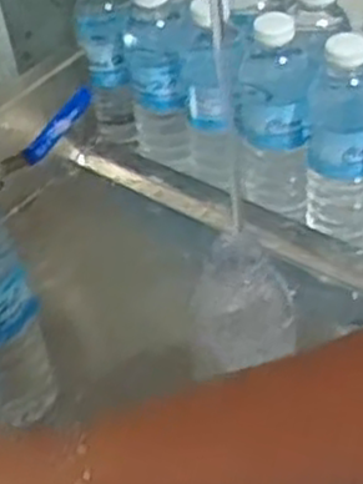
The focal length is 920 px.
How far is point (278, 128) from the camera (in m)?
0.70
